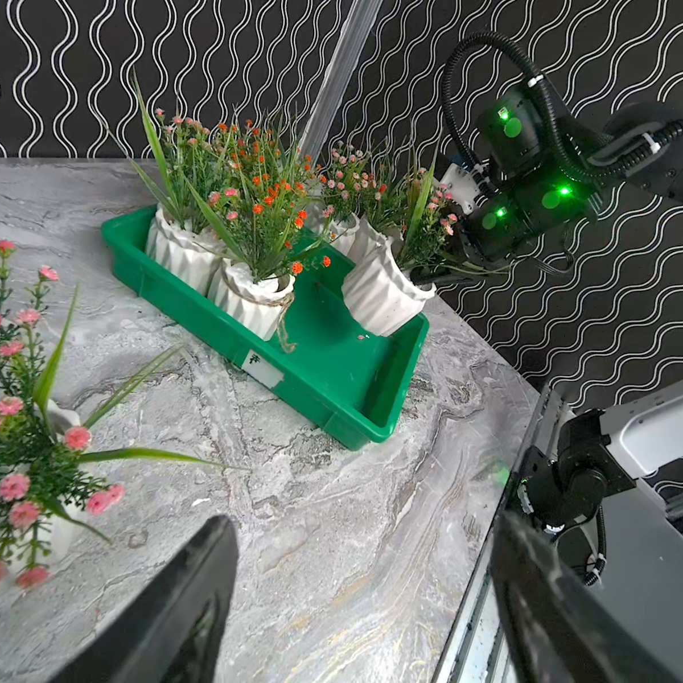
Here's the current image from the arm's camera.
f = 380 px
**Question:** Figure out whether the green tray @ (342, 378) lies left or right of the hand.
a. left b. right
**Answer:** a.

**Question:** Is the white sticker to the gripper's left or to its right?
a. right b. left
**Answer:** b.

**Question:** I need the approach-axis distance from the fingertips to the white sticker.
a. 6cm b. 29cm c. 14cm d. 3cm
**Answer:** b.

